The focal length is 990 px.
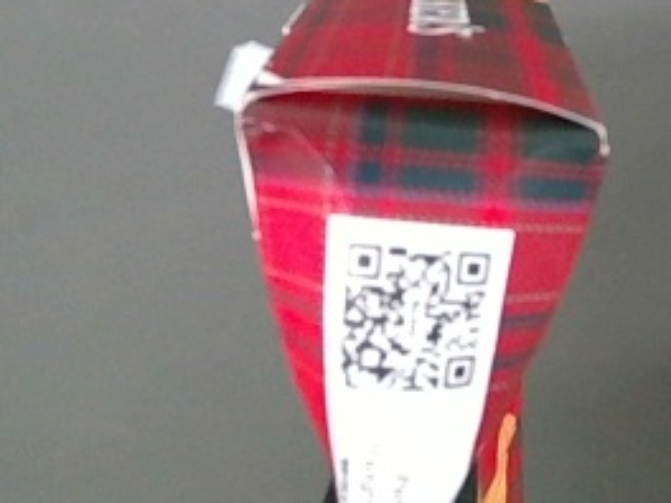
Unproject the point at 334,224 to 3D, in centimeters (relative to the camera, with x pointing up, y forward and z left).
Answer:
(0.3, 11.3, 0.0)

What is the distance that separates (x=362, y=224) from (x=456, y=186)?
0.037 feet

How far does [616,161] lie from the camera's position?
1.917 ft

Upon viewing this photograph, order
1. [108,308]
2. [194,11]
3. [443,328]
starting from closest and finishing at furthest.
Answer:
[443,328]
[194,11]
[108,308]

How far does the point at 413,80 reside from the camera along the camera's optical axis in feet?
0.364

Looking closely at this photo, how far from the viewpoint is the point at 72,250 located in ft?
2.077

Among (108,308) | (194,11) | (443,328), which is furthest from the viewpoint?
(108,308)

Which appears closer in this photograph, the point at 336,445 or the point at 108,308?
the point at 336,445

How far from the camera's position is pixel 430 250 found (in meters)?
0.112

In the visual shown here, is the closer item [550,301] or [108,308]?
[550,301]

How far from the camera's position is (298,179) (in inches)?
4.50

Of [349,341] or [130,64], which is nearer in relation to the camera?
[349,341]

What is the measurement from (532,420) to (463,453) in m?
0.562

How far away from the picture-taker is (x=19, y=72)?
590 millimetres

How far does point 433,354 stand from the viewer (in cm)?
11.4

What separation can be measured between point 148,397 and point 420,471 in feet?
1.880

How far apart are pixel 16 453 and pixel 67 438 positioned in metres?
0.036

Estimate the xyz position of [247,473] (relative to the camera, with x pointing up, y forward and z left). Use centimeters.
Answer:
(-14.7, 69.1, 5.6)

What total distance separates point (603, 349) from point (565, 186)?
550 mm

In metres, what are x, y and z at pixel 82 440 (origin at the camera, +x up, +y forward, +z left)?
(-0.121, 0.688, 0.162)

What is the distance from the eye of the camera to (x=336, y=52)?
0.119 meters

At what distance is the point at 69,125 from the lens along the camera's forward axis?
601 millimetres
